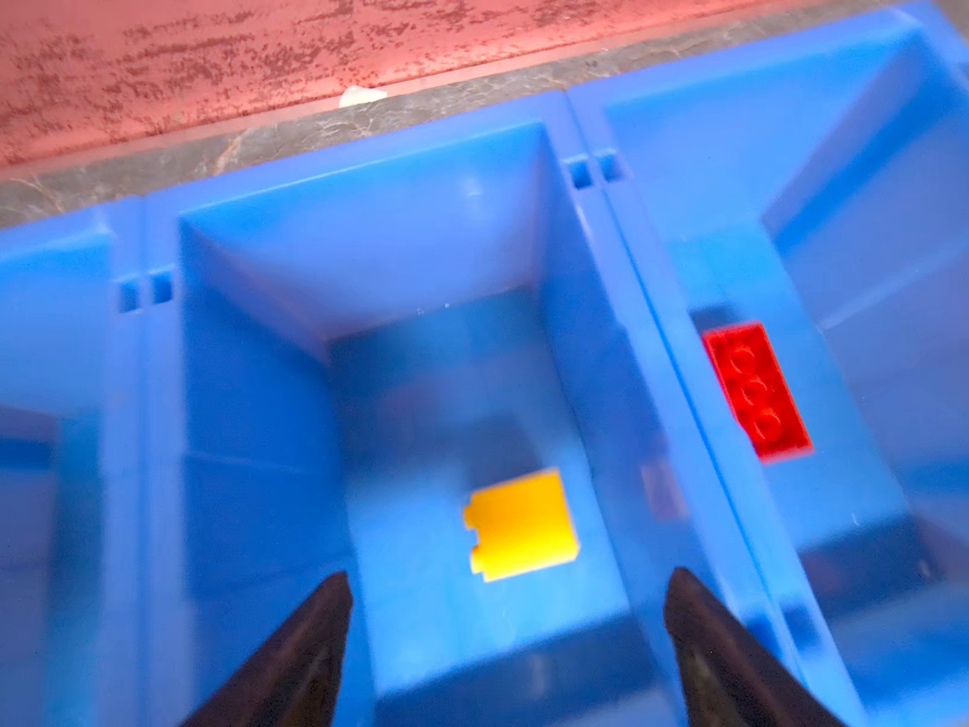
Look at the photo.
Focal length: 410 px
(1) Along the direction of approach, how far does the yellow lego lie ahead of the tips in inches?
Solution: Something like 2.8 inches.
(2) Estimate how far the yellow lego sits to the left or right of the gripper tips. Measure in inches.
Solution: Just about 0.3 inches to the right.
